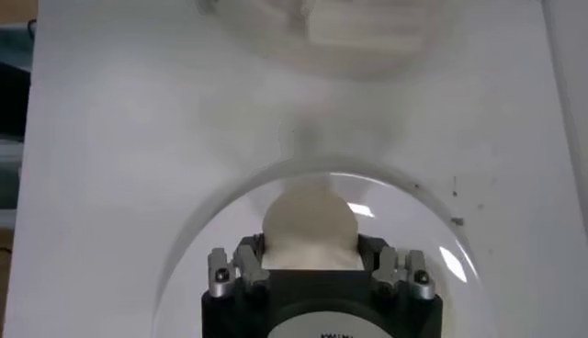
Give me the direct distance from the bun seen at (310, 230) to the point at (169, 255). (Unit: m) No need to be exact. Return JSON.
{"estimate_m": 0.16}

When you look at this photo, can you tell me which of the two, the bun seen at (310, 230) or the point at (480, 103), is positioned farther away from the camera that took it? Return JSON.
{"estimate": "point at (480, 103)"}

Quick one: depth of the point at (561, 256) in m? No need to be exact. Return JSON.
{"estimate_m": 0.33}

At what distance from the camera does the point at (169, 255) appear in m? No need to be exact. Return JSON.
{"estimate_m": 0.29}

What is the distance between the camera and the point at (42, 316) in m? No need to be exact. Return JSON.
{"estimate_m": 0.28}

